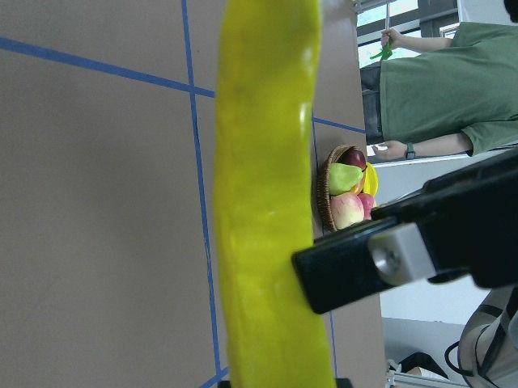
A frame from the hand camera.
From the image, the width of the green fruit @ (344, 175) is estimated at 7 centimeters.
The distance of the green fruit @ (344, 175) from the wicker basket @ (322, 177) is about 5 centimeters.
